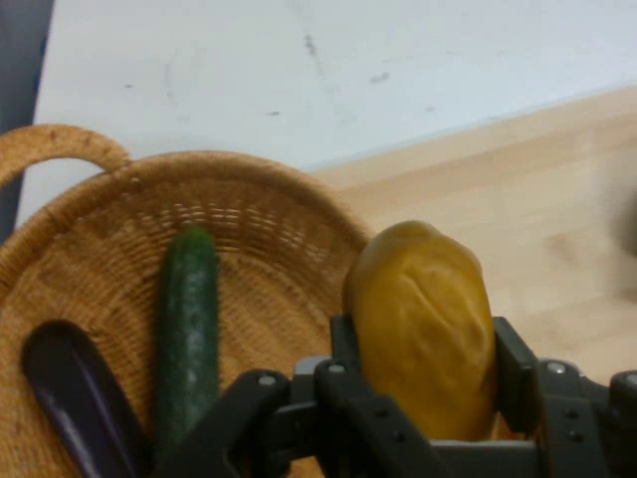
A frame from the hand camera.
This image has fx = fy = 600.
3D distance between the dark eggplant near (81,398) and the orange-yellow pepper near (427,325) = 26.4 centimetres.
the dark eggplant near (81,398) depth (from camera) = 35.4 centimetres.
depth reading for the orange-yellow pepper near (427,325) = 16.2 centimetres.
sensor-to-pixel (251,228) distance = 40.4 centimetres.
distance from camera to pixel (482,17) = 48.2 centimetres.
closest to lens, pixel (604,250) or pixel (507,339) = Pixel (507,339).
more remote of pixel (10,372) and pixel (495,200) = Pixel (495,200).
